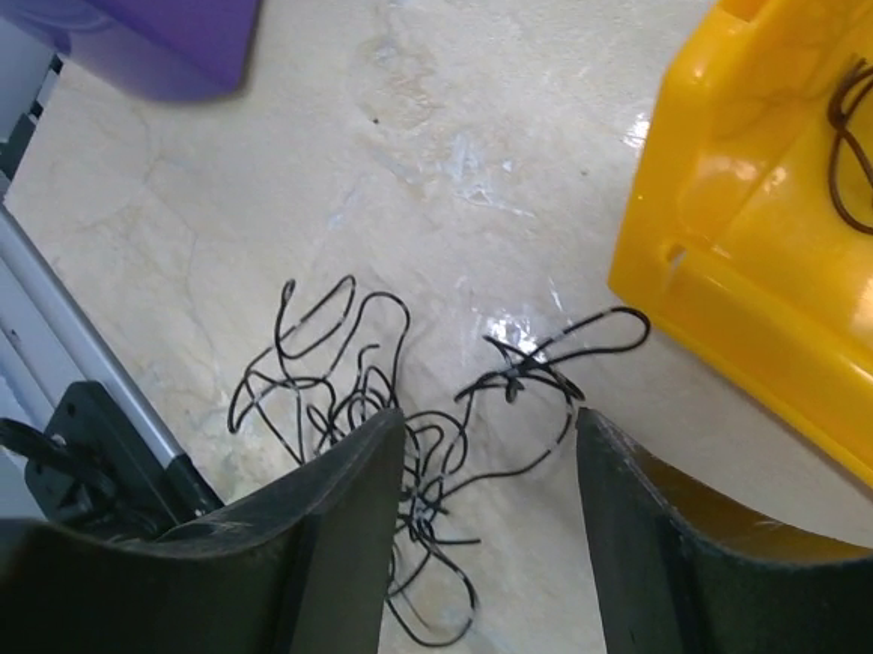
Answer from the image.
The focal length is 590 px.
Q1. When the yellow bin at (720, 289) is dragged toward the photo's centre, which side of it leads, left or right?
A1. left

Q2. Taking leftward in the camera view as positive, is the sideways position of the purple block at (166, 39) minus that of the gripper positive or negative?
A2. positive

